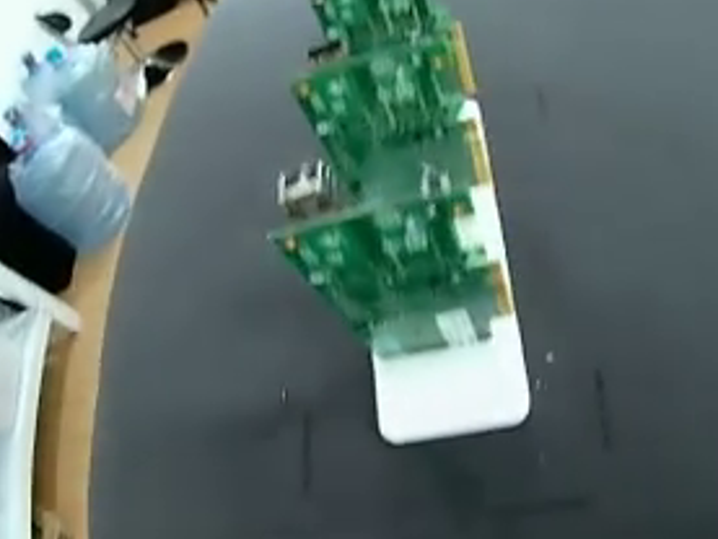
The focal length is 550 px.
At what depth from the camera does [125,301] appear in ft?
1.333

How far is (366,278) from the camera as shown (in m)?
0.198

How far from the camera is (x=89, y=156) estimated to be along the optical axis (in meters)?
1.516

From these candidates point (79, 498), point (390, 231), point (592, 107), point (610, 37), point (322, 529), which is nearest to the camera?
point (390, 231)

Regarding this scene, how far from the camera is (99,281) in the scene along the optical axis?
160.4cm

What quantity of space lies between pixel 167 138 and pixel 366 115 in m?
0.332

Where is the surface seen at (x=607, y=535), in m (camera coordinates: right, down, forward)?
(0.115, 0.125, 0.216)

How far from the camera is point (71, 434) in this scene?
136.5 centimetres

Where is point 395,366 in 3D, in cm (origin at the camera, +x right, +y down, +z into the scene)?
(1.9, 5.3, 29.3)

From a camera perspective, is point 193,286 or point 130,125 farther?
point 130,125

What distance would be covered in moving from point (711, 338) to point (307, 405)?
9.03 inches

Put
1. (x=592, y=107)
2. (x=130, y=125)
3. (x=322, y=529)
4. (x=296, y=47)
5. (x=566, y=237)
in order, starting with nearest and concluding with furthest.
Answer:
(x=322, y=529), (x=566, y=237), (x=592, y=107), (x=296, y=47), (x=130, y=125)

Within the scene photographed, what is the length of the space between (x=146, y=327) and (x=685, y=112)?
0.411 meters

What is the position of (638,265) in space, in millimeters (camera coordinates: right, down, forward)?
(155, -6, 279)

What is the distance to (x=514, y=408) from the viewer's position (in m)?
0.261

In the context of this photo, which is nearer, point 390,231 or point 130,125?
point 390,231

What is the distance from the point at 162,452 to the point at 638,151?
365 millimetres

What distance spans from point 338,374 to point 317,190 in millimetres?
163

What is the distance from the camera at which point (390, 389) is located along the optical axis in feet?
0.947

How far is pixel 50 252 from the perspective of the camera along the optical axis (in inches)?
62.52

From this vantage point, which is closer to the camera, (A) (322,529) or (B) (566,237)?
(A) (322,529)

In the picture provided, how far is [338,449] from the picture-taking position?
287mm
